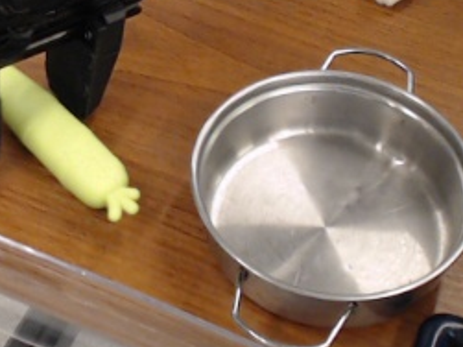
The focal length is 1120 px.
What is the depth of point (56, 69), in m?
0.46
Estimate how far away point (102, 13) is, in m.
0.42
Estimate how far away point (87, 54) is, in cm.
43.5
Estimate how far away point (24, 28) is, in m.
0.42
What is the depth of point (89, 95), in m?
0.45
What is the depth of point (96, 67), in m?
0.43
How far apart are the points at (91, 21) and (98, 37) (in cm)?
0.7
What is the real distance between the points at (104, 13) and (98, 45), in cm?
1.2
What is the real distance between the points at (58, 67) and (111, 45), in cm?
3.6
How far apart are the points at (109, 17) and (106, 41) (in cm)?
1.0
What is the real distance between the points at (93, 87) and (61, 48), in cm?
2.2
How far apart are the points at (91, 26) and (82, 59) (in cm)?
2.0
